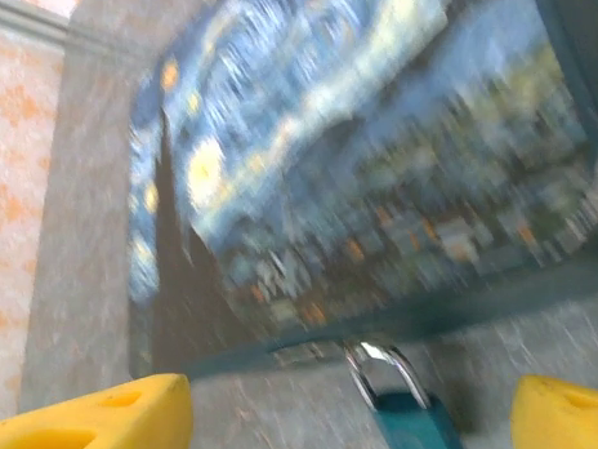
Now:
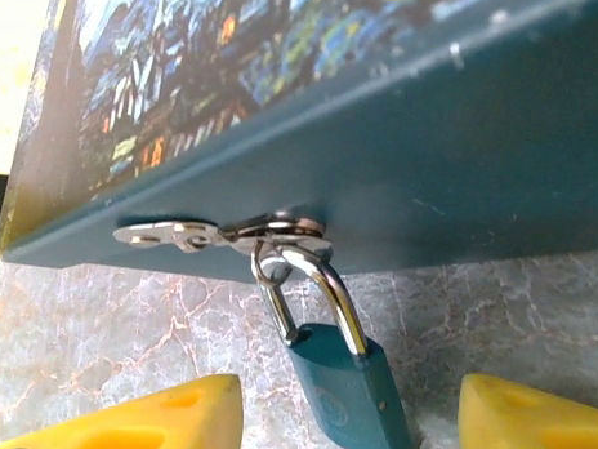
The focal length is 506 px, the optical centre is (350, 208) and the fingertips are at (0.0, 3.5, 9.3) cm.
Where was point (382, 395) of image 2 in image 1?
[444, 428]
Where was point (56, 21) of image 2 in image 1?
[148, 206]
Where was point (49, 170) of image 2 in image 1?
[193, 323]
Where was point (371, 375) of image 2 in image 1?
[436, 417]
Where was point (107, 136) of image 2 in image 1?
[264, 303]
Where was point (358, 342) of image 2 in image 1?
[425, 398]
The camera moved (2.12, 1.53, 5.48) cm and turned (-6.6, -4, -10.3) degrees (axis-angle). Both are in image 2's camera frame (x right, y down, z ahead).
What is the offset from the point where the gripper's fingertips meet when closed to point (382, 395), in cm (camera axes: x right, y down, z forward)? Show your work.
Same point in image 1: (444, 428)
Lens distortion: small
Without the rotation = (444, 428) rotated by (6.6, 4, 10.3) degrees = (441, 380)
Disparity in x = 441 - 382 = 59 px
Pixels from centre = 441 - 350 = 91 px
Depth = (focal length * move right - pixels from centre * move ahead) / disparity = (506 * 2.12 - 91 * 5.48) / 59 = (1072.72 - 498.68) / 59 = 574.04 / 59 = 9.7 cm
Right of the camera = (x - centre x) * depth / focal length = (382 - 350) * 9.7 / 506 = 0.6 cm
Down from the camera = (y - centre y) * depth / focal length = (395 - 208) * 9.7 / 506 = 3.6 cm
From the fingertips = (right, down, depth) - fingertips = (0.6, 3.6, 9.7) - (0.0, 3.5, 9.3) = (0.6, 0.1, 0.4) cm
Between the fingers? yes
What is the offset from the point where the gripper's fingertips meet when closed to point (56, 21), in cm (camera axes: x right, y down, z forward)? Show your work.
Same point in image 1: (148, 206)
Lens distortion: small
Without the rotation = (148, 206) rotated by (6.6, 4, 10.3) degrees = (195, 116)
Disparity in x = 195 - 56 = 139 px
Pixels from centre = 195 - 350 = -155 px
Depth = (focal length * move right - pixels from centre * move ahead) / disparity = (506 * 2.12 - (-155) * 5.48) / 139 = (1072.72 - (-849.4)) / 139 = 1922.12 / 139 = 13.8 cm
Right of the camera = (x - centre x) * depth / focal length = (56 - 350) * 13.8 / 506 = -8.0 cm
Down from the camera = (y - centre y) * depth / focal length = (21 - 208) * 13.8 / 506 = -5.1 cm
From the fingertips = (right, down, depth) - fingertips = (-8.0, -5.1, 13.8) - (0.0, 3.5, 9.3) = (-8.0, -8.6, 4.5) cm
Between the fingers? no
